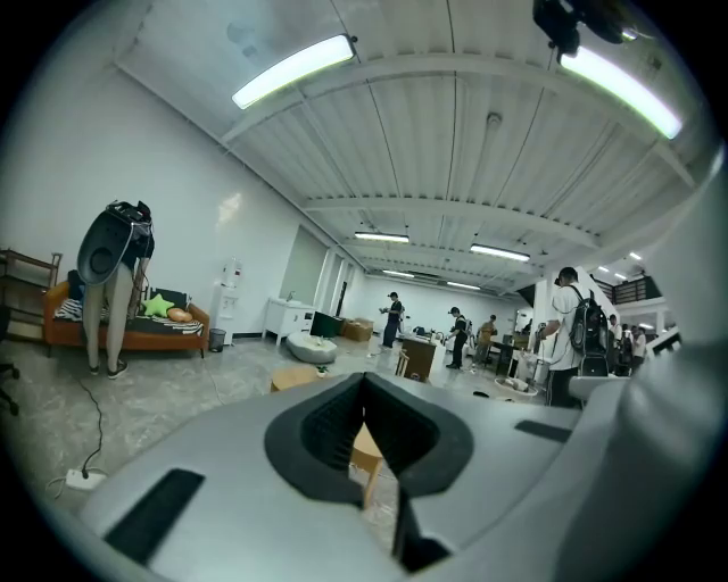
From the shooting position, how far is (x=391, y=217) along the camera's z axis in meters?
3.164

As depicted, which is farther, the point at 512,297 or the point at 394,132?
the point at 512,297

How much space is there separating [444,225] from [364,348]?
11.083ft

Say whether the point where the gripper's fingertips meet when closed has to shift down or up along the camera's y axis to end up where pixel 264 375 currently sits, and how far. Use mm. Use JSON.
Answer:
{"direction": "down", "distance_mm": 941}

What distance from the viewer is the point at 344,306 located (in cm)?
504.2

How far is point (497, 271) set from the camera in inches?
158.33

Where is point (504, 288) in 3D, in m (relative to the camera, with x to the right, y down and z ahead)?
(4.459, -0.027, 4.387)

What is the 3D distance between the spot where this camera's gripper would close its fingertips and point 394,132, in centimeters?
213.3

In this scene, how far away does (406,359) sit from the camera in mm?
1556

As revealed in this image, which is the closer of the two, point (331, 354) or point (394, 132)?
point (394, 132)

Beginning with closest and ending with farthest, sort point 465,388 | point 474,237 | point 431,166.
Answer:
point 431,166
point 465,388
point 474,237

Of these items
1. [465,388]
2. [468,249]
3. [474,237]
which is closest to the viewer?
[465,388]

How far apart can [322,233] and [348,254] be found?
1115 millimetres

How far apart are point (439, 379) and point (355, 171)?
381.8 cm

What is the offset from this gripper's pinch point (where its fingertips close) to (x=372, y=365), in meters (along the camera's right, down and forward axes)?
(0.211, 1.389, 2.935)

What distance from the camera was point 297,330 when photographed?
10.747 ft

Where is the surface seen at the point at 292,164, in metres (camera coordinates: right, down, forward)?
(-1.010, -1.863, 2.110)

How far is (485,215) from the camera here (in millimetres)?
1996

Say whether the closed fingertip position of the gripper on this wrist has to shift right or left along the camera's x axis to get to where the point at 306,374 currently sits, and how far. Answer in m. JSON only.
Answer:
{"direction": "left", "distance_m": 0.417}

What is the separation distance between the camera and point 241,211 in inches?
85.41

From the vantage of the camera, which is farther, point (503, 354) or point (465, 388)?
point (503, 354)

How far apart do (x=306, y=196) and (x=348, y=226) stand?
50.45 inches

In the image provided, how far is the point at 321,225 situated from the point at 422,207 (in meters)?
2.374

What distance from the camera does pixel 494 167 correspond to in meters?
1.378

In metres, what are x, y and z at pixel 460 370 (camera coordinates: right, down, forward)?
(2.498, 2.045, 3.708)

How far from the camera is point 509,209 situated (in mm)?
1882

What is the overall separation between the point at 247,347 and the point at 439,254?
4431 millimetres
